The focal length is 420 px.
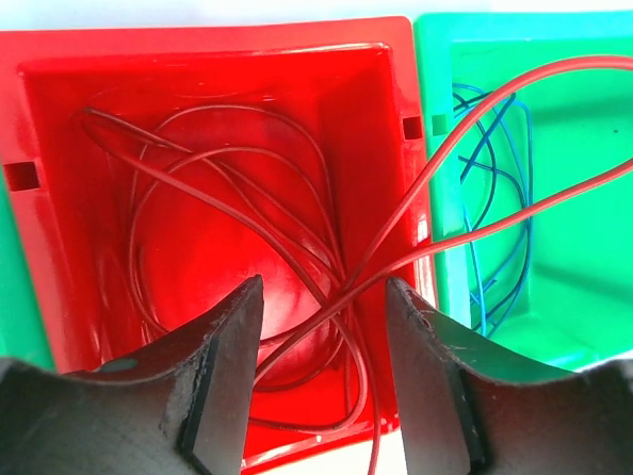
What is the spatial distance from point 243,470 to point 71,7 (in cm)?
20.0

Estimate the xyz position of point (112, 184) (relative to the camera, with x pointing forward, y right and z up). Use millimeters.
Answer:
(176, -86, 22)

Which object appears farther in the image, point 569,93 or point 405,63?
point 569,93

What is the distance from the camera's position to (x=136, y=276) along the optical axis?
18.3cm

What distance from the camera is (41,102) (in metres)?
0.110

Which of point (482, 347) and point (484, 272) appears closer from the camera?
point (482, 347)

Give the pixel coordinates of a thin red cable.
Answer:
[494,96]

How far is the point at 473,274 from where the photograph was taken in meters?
0.235

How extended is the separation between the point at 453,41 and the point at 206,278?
0.463 ft

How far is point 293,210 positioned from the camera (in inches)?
7.94

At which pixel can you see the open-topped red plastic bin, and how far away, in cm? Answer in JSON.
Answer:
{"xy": [47, 191], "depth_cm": 10.8}

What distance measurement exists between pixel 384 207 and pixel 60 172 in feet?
0.341

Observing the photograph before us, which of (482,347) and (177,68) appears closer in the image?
(482,347)

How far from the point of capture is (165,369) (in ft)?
0.235

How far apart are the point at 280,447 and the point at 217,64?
0.151m

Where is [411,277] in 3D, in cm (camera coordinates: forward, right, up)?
(14.4, 3.3, -1.4)

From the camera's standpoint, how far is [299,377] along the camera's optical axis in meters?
0.214

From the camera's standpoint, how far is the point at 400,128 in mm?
134

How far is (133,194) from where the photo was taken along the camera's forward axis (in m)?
0.179
